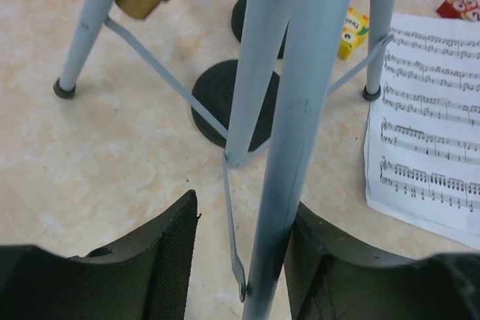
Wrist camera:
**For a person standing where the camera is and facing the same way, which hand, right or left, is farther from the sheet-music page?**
left

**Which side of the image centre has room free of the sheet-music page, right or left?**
left

